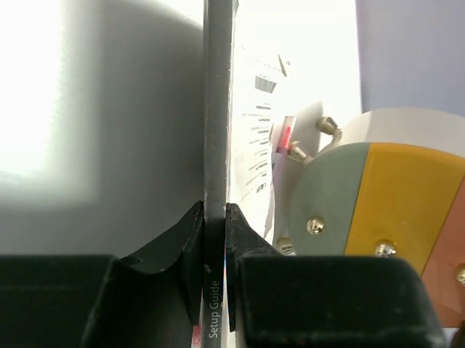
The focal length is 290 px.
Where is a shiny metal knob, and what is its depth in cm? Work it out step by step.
Position in the image: (385, 250)
Edge pixels: (375, 250), (395, 250)
Apparent size = 395 − 375 = 20 px
Real size ≈ 2.0 cm
Distance from the camera = focal length × real size / apparent size = 290 × 2.0 / 20 = 29.0 cm
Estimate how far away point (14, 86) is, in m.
0.107
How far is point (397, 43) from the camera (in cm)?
52.8
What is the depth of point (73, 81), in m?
0.125
